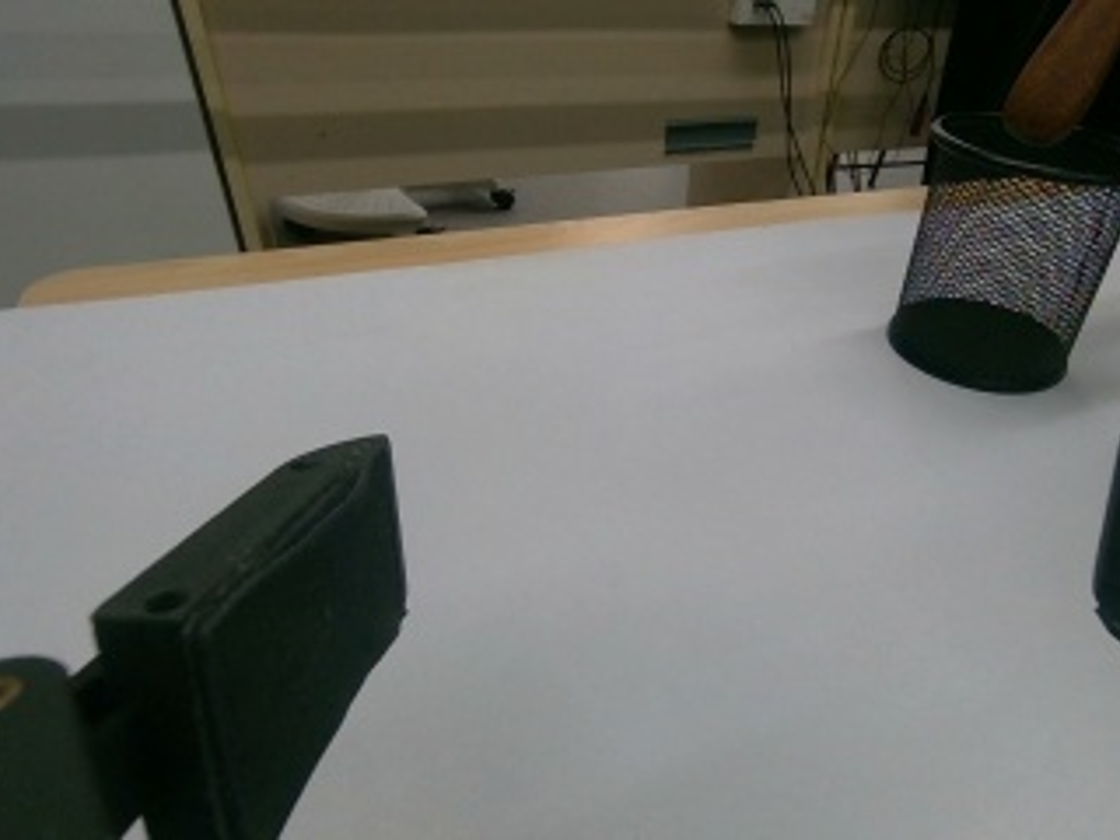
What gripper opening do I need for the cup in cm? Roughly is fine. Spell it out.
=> eight centimetres
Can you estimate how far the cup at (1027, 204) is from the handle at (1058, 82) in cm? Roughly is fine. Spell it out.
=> seven centimetres
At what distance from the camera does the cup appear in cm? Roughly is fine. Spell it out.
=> twenty-nine centimetres
